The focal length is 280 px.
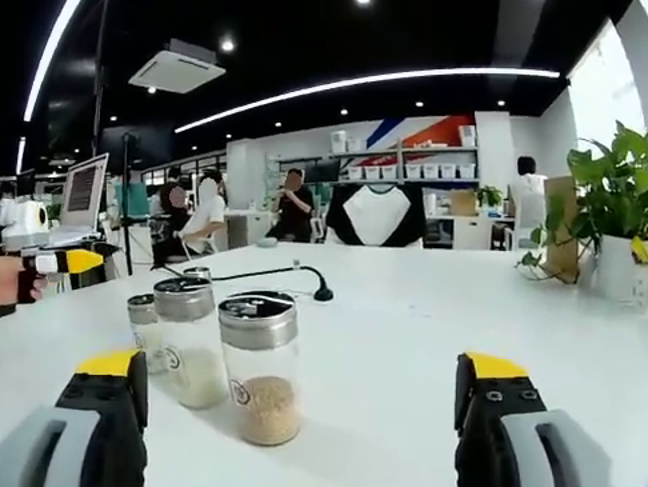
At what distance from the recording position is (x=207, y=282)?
0.760 ft

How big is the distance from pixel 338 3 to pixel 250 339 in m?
3.061

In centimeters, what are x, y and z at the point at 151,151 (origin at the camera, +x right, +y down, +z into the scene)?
(-130.5, -69.6, 176.6)

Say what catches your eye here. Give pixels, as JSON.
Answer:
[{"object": "plant", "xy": [624, 211]}]

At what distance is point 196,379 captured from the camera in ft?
0.691

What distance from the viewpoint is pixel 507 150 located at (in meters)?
3.990

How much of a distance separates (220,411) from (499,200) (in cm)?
317.6

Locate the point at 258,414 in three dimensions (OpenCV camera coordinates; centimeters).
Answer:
(-4.5, 12.5, 17.3)

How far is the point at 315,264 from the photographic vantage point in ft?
2.690

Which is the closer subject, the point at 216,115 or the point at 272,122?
the point at 216,115

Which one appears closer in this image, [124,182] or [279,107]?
[124,182]

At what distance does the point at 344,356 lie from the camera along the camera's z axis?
1.073 ft

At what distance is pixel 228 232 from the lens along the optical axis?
3856mm

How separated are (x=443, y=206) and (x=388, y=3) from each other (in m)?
2.440

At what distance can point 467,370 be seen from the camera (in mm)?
96

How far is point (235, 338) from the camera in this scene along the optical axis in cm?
16.3

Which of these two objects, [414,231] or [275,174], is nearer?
[414,231]

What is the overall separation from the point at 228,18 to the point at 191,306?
10.149ft
